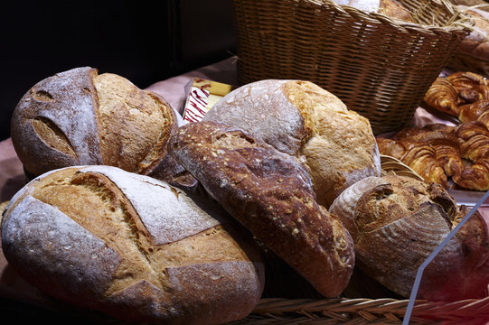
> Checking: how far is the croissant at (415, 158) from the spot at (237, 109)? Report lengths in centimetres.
38.6 cm
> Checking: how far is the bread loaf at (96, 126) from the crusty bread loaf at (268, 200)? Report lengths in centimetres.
26.7 cm
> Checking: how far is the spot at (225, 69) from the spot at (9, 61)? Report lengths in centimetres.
55.2 cm
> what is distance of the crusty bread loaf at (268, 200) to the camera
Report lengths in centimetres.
71.0 cm
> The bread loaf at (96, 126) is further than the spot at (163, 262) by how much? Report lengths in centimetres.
15.3 cm
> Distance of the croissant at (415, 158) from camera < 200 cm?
yes
